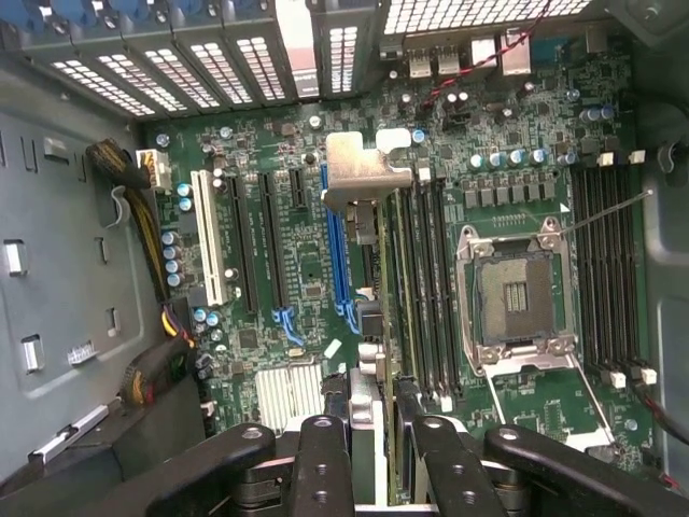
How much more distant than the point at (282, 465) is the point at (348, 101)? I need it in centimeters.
18.0

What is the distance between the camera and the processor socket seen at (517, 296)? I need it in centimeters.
28.3

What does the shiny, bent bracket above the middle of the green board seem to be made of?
It seems to be made of metal.

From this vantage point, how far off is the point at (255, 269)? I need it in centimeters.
28.1

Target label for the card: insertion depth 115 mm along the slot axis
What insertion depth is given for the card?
115 mm

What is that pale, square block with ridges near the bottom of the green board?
a heatsink

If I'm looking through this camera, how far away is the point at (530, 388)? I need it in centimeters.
29.0

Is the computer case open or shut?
open

